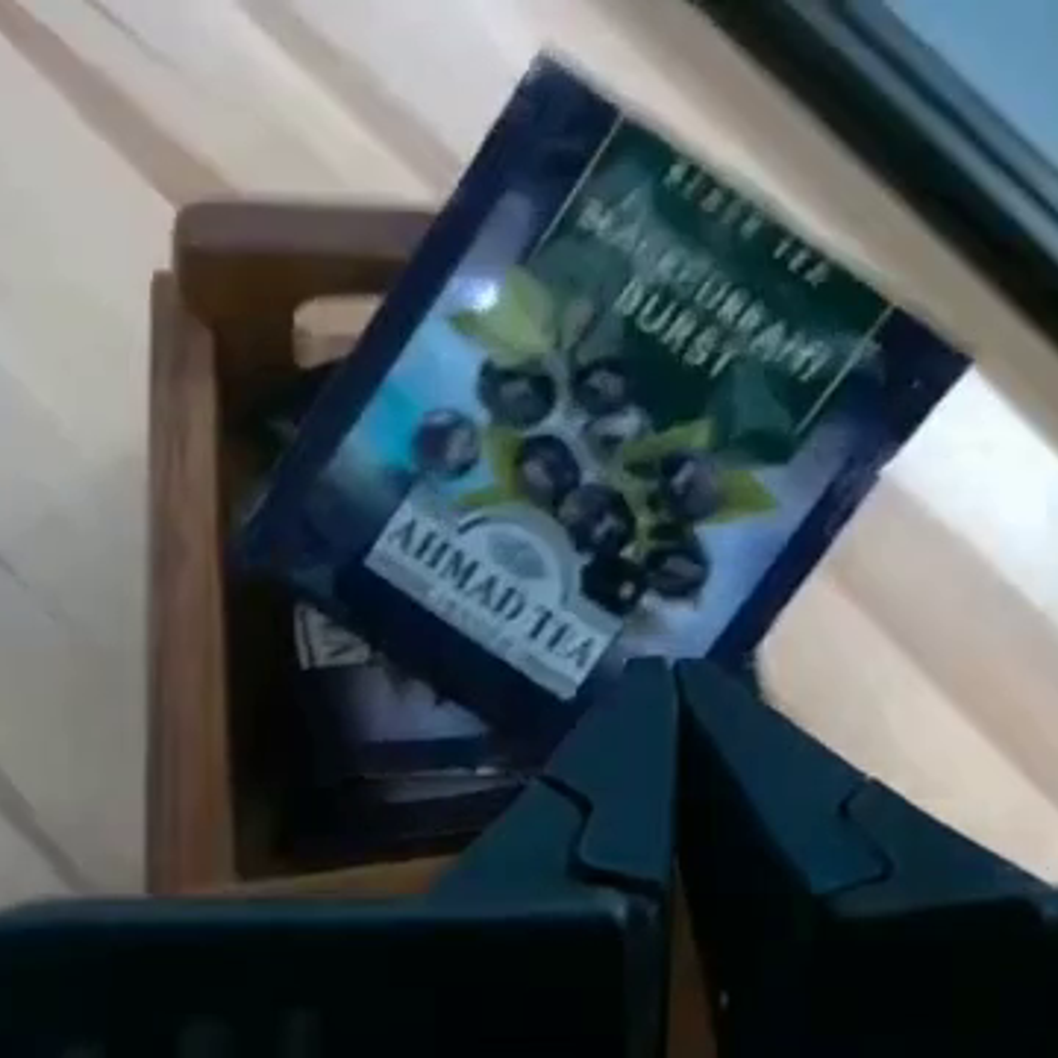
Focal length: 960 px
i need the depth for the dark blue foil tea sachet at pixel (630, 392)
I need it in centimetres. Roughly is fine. 12 centimetres
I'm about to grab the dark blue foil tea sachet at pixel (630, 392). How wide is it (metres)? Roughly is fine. 0.06 metres
